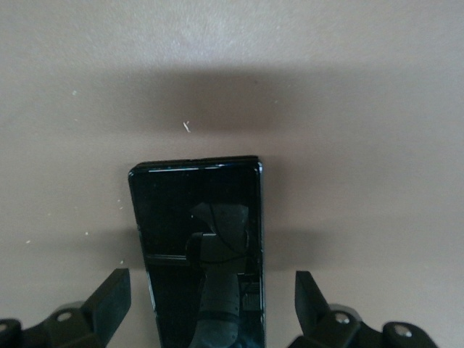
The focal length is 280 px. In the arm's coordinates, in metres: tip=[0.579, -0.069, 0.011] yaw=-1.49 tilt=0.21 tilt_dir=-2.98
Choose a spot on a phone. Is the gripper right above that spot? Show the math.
Phone: pixel (199, 246)
Spot straight below the gripper: (215, 277)
Gap right in the image ~ -0.008 m
Gap up in the image ~ 0.021 m
Image right, in the arm's axes = (cos(yaw), sin(yaw)) = (cos(-1.49), sin(-1.49)) = (0.081, -0.997)
Image up, in the arm's axes = (-sin(yaw), cos(yaw)) = (0.997, 0.081)
Move = gap right * image right + gap up * image up = -0.008 * (0.081, -0.997) + 0.021 * (0.997, 0.081) = (0.020, 0.010) m
Goal = tip + move = (0.579, -0.069) + (0.020, 0.010) = (0.599, -0.059) m
Length of the move = sqrt(0.020**2 + 0.010**2) = 0.022 m
Lined up (within 0.02 m)? 0.022 >= 0.02, so no
